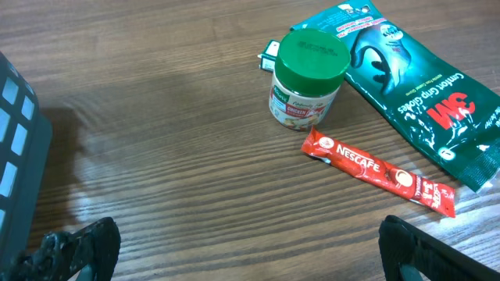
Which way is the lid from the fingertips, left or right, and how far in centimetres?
6 right

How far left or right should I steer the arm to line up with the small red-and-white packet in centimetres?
11 right

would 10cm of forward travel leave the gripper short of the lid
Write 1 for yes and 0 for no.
1

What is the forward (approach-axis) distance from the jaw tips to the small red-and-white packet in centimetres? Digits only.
14

